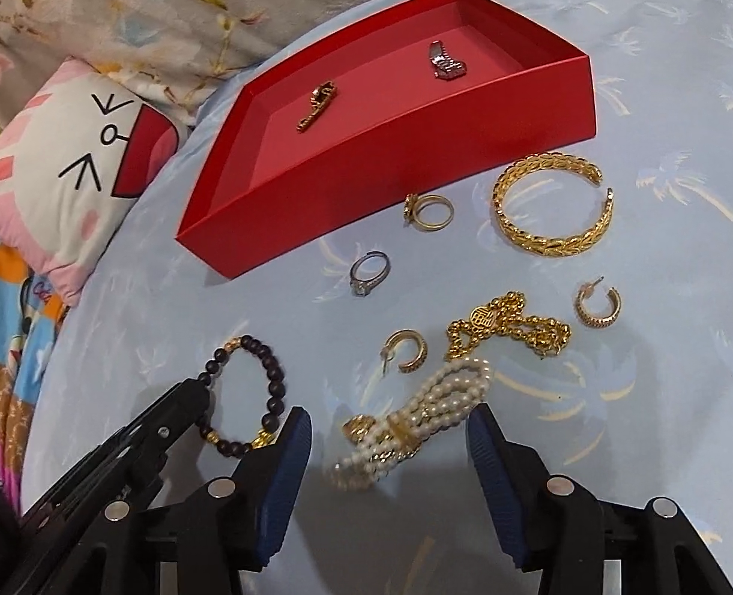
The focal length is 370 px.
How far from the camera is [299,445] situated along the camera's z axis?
99mm

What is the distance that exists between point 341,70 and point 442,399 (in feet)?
1.14

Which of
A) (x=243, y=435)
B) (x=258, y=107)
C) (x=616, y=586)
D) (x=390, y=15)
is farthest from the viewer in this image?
(x=258, y=107)

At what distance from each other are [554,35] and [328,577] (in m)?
0.27

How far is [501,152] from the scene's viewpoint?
0.17 meters

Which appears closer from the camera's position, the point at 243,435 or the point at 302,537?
the point at 302,537

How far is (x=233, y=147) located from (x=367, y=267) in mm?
192

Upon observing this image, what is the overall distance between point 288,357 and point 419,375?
69 mm

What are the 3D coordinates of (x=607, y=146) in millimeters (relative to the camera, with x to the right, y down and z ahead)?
(122, -81, 151)

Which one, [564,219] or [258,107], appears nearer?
[564,219]

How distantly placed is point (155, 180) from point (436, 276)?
1.619 feet

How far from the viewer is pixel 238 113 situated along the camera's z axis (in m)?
0.31

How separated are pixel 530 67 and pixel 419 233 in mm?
156

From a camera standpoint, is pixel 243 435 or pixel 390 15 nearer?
pixel 243 435

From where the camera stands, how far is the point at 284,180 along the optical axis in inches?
6.90

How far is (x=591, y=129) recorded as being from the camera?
15.3 centimetres

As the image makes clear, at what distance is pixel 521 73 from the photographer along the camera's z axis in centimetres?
13.2

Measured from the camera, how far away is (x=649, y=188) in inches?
5.09

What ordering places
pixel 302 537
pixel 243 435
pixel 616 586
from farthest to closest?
pixel 243 435
pixel 302 537
pixel 616 586

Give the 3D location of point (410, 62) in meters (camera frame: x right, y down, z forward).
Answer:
(0.036, -0.215, 0.287)

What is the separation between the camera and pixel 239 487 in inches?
2.89

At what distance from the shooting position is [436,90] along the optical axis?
0.793 feet

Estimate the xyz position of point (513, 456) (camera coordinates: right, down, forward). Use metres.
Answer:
(0.034, 0.036, 0.075)
